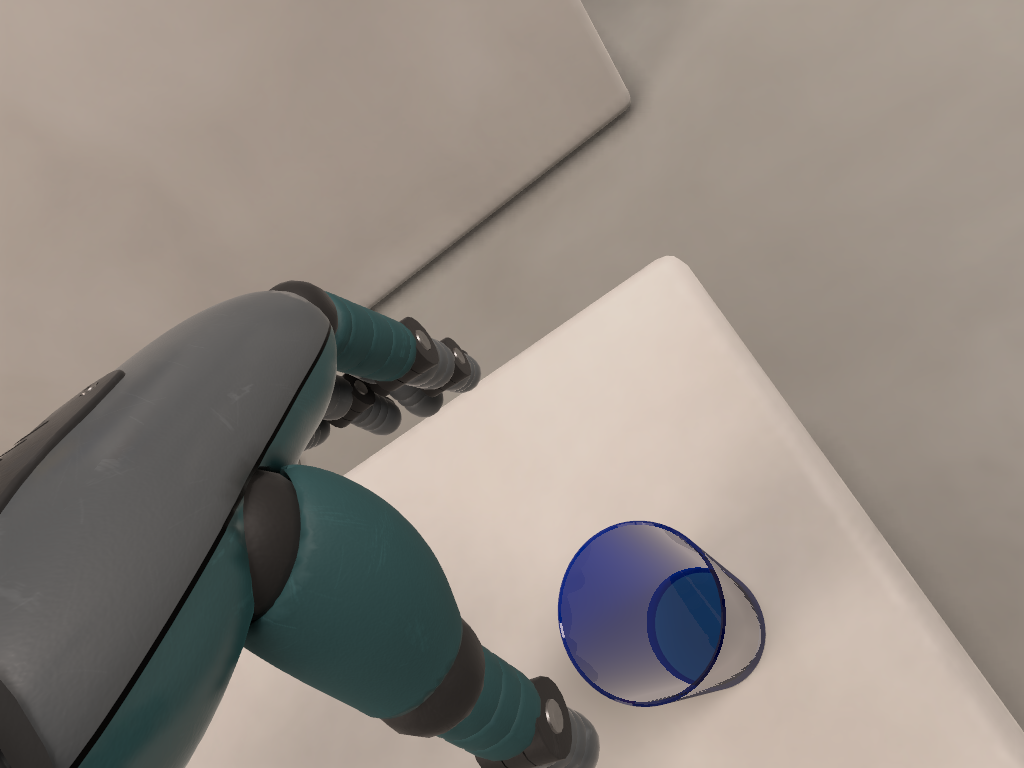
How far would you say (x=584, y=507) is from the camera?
0.383 metres

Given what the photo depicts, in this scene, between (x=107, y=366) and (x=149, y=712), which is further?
(x=107, y=366)

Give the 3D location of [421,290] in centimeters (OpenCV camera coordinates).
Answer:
(-16.3, -16.9, 117.1)

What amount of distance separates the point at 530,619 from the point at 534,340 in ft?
2.136

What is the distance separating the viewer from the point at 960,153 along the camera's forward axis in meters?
0.763

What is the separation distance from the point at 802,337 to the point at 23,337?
3.744 ft

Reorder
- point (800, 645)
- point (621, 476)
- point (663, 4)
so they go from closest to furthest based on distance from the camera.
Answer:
1. point (800, 645)
2. point (621, 476)
3. point (663, 4)

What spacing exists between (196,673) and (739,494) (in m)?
0.308

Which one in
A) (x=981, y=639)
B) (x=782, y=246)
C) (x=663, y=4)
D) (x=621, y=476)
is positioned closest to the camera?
(x=621, y=476)

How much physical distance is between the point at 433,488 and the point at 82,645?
15.14 inches

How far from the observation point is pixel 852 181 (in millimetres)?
820

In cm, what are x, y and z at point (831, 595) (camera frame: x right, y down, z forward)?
(14.8, 9.8, 30.2)

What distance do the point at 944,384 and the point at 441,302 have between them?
0.746m

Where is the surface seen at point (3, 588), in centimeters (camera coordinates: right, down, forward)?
(-5.2, 2.1, 6.7)

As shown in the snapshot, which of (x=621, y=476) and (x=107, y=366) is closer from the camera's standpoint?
(x=621, y=476)

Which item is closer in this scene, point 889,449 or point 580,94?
point 889,449

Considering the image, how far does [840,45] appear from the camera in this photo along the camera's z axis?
903mm

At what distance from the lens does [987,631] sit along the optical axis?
59.3cm

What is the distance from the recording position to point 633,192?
999 millimetres

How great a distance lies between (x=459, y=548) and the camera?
0.418 metres

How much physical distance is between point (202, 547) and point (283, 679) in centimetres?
43.6

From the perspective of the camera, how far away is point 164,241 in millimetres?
971

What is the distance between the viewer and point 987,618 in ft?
1.957
